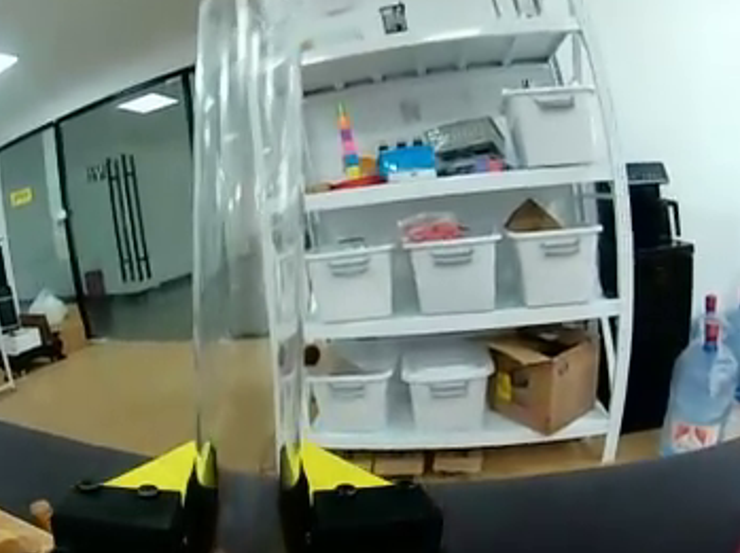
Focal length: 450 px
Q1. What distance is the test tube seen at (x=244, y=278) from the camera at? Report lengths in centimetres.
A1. 9.3 cm

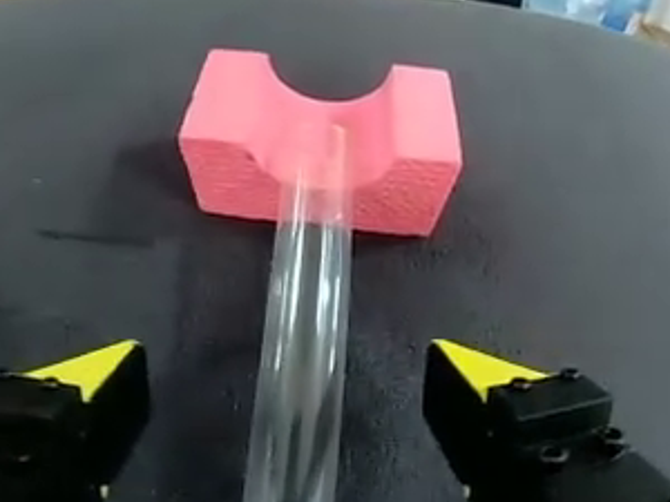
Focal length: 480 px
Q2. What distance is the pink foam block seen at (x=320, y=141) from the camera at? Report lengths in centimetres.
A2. 13.9 cm

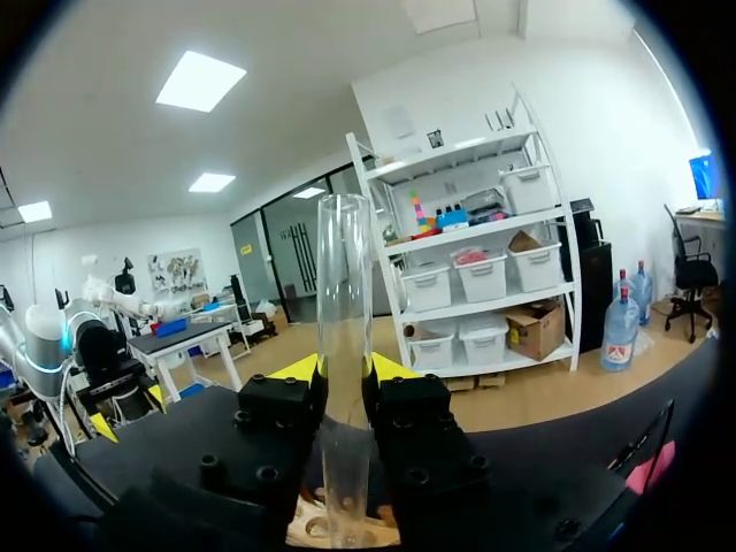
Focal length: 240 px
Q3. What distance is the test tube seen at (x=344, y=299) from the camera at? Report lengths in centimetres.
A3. 9.8 cm

